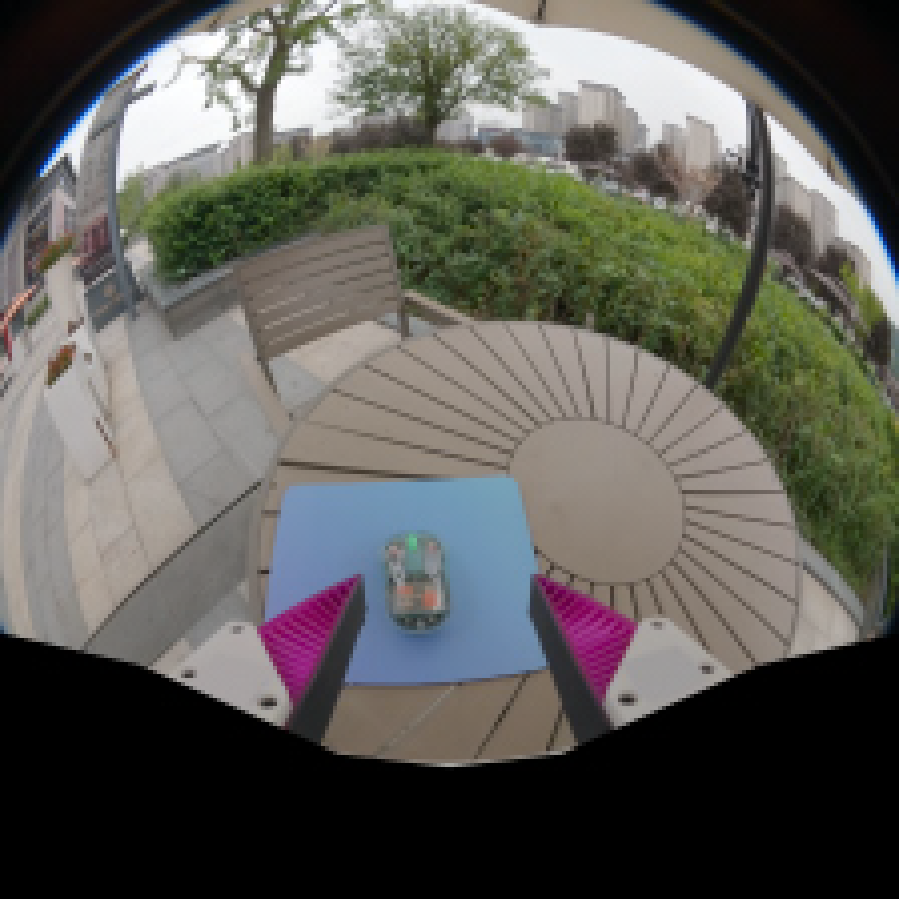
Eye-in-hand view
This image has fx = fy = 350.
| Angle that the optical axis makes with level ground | 48° |
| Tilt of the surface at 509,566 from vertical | 89° |
